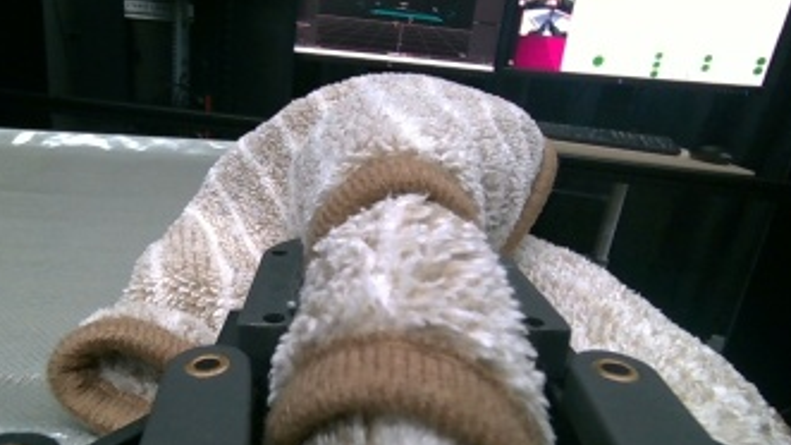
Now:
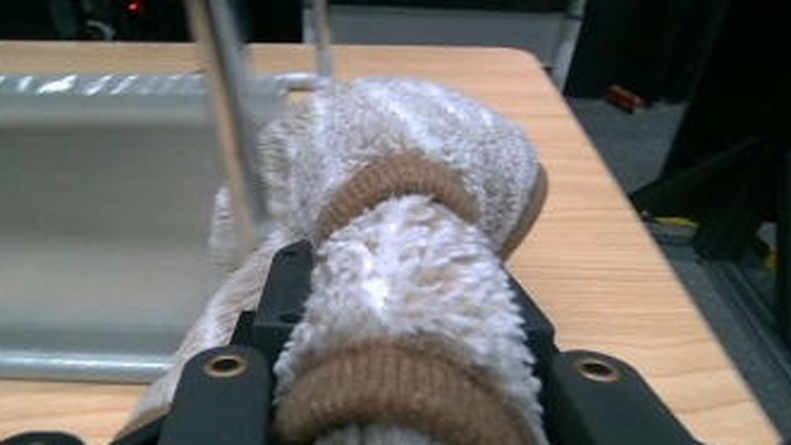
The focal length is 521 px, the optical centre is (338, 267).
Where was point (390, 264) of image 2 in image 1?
moved
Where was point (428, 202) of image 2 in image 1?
moved
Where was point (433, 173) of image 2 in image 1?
moved
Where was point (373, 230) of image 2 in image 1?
moved
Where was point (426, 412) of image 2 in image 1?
moved
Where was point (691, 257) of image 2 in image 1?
out of view
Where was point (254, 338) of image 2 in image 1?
on the gripper
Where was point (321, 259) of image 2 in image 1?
moved
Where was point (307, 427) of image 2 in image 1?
on the gripper
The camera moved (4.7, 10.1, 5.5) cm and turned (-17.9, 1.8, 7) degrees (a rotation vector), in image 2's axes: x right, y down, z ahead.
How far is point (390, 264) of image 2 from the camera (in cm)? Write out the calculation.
In image 1: it moved, so can't triangulate
Depth by eye ≈ 7.7 cm
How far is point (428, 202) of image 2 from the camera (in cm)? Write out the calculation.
In image 1: it moved, so can't triangulate
Depth by eye ≈ 8.9 cm
